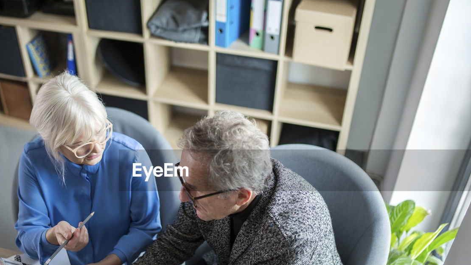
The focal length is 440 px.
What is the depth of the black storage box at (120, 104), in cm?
299.4
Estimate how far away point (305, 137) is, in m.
2.764
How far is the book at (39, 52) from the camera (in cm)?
307.6
